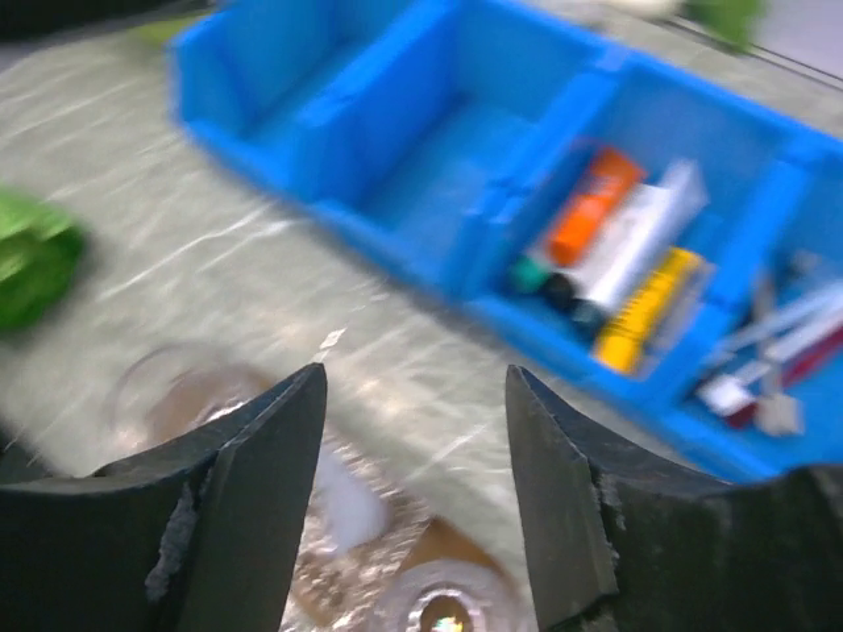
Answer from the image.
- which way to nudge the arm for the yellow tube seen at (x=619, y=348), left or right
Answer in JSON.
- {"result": "right"}
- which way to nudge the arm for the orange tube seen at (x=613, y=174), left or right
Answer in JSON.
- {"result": "right"}
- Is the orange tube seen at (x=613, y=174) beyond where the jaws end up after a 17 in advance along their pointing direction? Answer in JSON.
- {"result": false}
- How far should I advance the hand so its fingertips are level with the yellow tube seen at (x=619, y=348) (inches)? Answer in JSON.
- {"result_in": 6.0}
